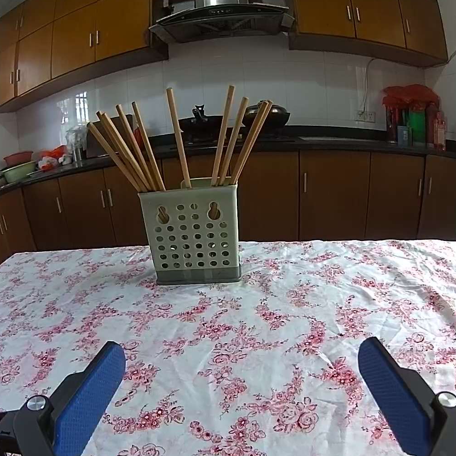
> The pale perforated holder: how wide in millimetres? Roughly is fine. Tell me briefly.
127 mm wide.
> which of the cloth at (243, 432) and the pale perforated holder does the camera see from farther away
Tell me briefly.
It's the pale perforated holder.
